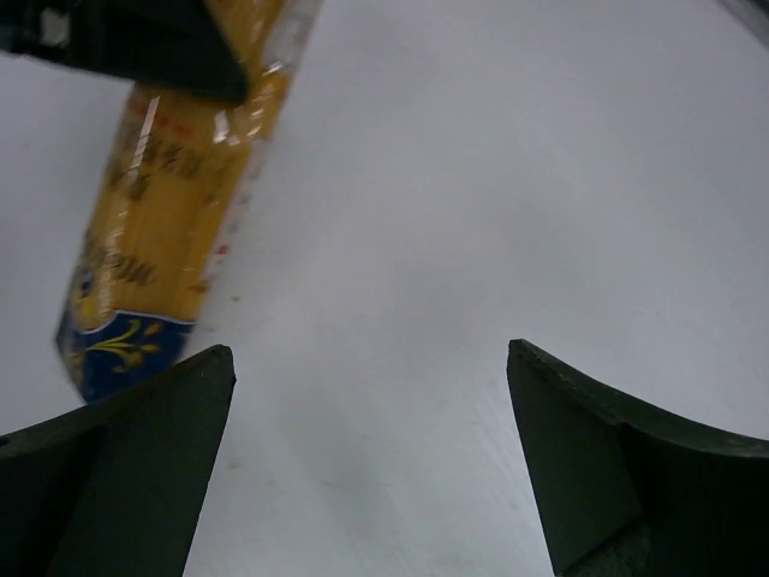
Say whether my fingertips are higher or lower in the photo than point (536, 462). Higher
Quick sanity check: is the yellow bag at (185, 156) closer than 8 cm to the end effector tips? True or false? False
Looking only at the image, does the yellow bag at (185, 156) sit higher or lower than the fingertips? Higher
